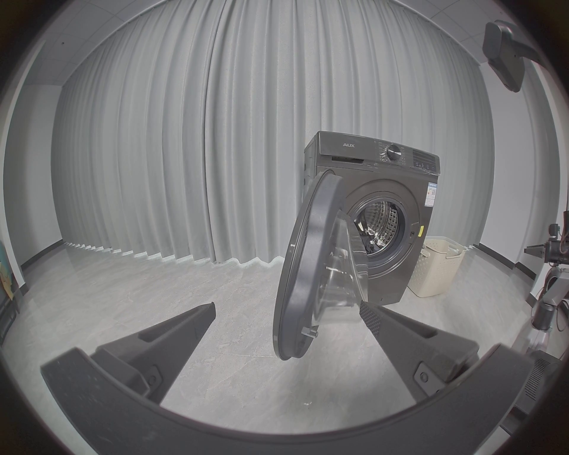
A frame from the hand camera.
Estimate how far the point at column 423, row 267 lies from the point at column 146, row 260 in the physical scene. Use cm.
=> 220.3
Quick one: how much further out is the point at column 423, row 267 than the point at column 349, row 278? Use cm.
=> 48.6
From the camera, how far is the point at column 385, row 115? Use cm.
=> 87.5
